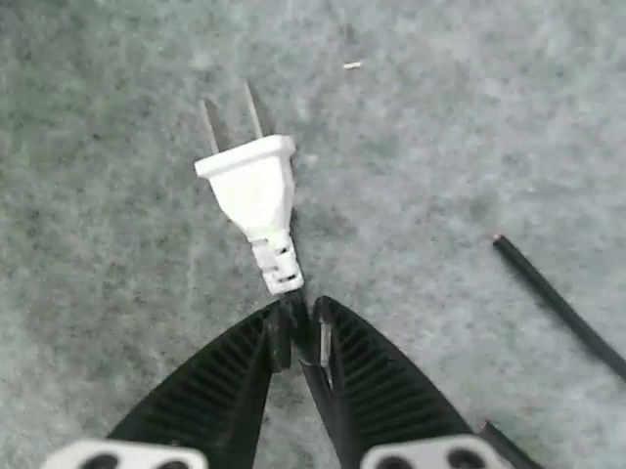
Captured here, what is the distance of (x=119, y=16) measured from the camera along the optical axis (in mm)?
136

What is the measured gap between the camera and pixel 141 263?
147mm

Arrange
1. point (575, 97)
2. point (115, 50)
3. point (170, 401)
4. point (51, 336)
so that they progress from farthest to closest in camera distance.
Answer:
point (51, 336)
point (115, 50)
point (575, 97)
point (170, 401)

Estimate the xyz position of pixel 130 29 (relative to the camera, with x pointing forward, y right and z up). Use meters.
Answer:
(0.136, -0.059, 0.063)

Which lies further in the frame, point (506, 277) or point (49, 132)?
point (49, 132)

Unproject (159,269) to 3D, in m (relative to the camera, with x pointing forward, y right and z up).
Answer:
(0.146, -0.054, -0.011)

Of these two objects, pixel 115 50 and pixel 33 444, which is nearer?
pixel 115 50

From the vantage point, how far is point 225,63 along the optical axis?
0.132 meters

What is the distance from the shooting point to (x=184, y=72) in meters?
0.135

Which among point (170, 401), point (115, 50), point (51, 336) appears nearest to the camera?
point (170, 401)

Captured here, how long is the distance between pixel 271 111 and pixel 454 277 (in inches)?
2.84

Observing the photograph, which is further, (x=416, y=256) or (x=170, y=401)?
(x=416, y=256)

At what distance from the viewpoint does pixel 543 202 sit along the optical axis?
11.8 centimetres

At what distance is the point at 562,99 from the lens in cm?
11.4

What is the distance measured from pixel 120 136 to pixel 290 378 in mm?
95

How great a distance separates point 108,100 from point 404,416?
0.128 m

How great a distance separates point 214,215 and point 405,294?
6.4 cm

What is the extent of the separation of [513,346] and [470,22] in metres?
0.089

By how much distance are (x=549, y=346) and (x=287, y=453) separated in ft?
0.291

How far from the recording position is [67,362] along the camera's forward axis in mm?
160

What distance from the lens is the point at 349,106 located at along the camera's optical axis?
12.6cm

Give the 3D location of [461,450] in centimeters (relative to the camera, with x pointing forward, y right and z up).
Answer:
(7.7, 2.4, -3.7)

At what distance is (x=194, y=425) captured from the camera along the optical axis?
0.084 m
